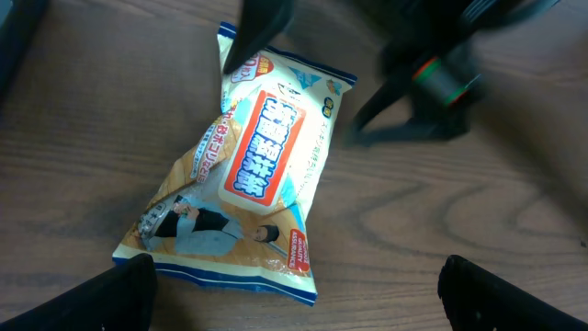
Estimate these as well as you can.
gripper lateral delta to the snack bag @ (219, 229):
left by 5.2cm
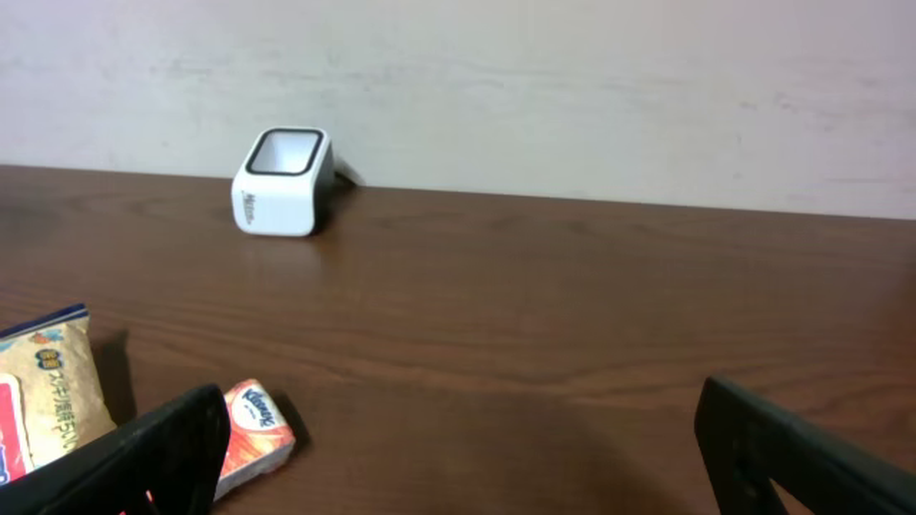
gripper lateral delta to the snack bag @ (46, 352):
left by 25.6cm
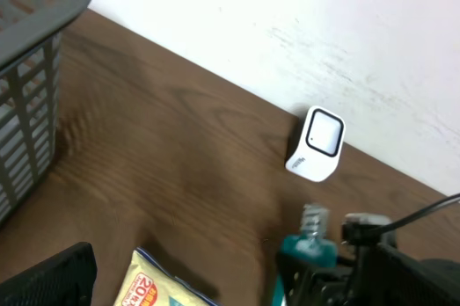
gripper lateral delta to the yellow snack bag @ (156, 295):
left by 8.4cm
